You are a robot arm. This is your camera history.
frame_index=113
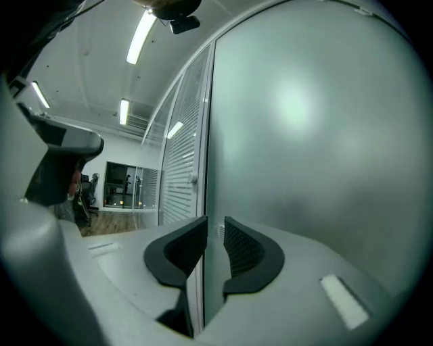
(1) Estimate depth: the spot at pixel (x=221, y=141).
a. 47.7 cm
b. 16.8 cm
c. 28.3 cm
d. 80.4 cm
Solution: c
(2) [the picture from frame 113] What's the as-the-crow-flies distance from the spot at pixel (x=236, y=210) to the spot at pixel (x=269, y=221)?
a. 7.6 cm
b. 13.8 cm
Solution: a
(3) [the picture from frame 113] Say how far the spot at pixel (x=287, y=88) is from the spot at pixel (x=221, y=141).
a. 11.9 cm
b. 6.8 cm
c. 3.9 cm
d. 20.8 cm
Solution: d
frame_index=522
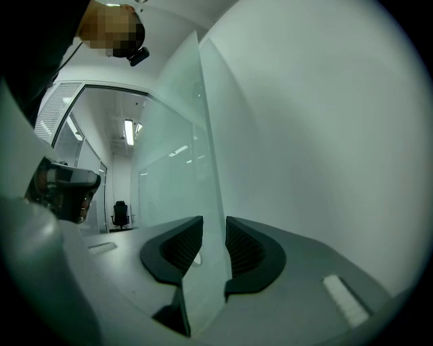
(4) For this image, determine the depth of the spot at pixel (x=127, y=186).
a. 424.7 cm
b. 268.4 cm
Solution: b
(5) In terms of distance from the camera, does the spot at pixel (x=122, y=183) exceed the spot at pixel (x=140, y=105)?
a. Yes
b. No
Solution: a
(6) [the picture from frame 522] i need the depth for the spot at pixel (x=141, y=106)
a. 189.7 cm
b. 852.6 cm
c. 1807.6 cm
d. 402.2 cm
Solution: a
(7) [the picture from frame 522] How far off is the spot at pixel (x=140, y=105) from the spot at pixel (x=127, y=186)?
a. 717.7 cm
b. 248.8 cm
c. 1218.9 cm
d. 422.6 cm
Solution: b
